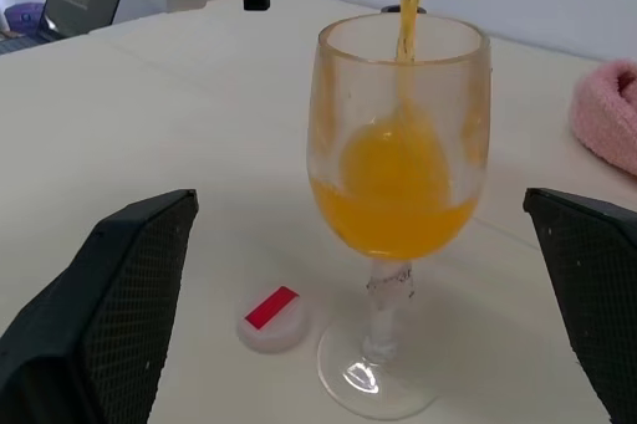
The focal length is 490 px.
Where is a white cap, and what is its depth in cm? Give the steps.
Position in the image: (273, 325)
Endpoints: (248, 348), (298, 298)
Size in the image = sqrt((298 - 248)**2 + (348 - 298)**2) = 71 px
True size ~ 3.7 cm
Distance from the camera = focal length * true size / size in the image = 490 * 3.7 / 71 = 25.5 cm
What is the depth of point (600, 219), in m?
0.078
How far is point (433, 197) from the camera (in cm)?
17.0
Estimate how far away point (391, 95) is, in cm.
15.7
